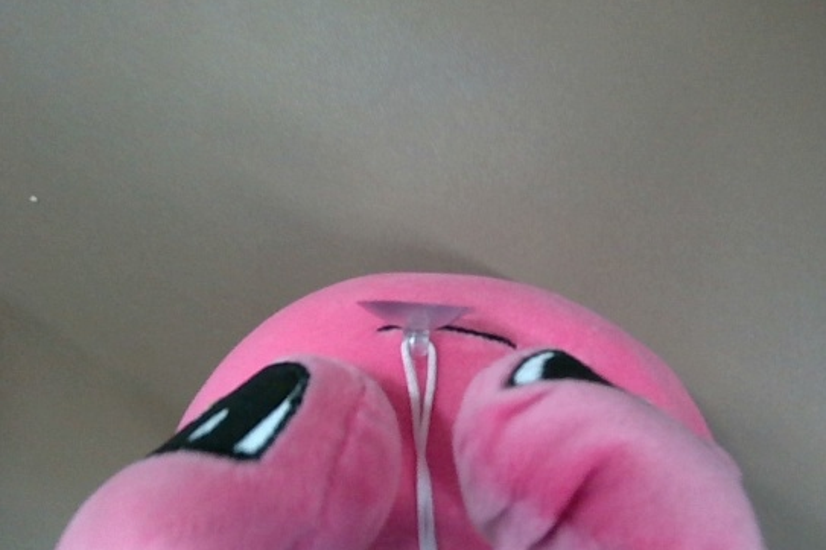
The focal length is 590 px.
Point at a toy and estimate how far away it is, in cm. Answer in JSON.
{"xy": [472, 458], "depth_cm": 12.8}
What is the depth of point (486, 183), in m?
0.25
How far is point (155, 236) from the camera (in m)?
0.26
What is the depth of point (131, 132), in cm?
25.5
